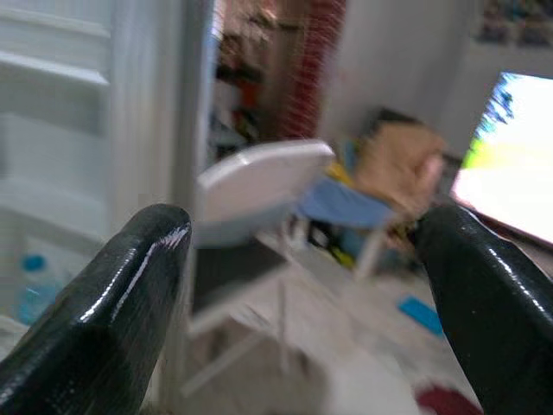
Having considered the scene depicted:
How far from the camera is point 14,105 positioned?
1.507 ft

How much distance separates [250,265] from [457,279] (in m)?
0.786

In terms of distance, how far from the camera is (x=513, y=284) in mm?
65

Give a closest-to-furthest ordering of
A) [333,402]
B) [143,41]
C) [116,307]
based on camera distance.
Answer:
[116,307]
[143,41]
[333,402]

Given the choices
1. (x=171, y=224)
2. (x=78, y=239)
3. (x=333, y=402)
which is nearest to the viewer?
(x=171, y=224)

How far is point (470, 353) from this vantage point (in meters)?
0.075

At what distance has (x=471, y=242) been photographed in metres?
0.076

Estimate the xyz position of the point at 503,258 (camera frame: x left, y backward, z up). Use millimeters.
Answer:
(-46, -69, -11)

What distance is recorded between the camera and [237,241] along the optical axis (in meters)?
0.896

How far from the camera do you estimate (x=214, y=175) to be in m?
0.501

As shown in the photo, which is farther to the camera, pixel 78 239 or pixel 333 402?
pixel 333 402

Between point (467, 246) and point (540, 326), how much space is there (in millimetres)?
21

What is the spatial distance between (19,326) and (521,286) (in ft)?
2.191

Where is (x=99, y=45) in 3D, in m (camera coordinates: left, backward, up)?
(0.156, -0.307, 0.143)

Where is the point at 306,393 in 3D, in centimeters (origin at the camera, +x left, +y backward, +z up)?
(-9.1, -98.4, -53.9)

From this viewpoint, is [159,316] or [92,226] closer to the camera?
[159,316]

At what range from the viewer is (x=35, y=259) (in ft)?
1.748

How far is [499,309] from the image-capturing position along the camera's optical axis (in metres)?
0.066

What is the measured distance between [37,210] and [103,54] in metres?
0.264

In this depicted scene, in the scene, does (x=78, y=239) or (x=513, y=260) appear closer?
(x=513, y=260)

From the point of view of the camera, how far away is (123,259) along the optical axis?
0.066 meters

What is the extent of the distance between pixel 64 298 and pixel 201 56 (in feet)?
1.162

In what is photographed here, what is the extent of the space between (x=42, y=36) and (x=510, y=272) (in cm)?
40.9
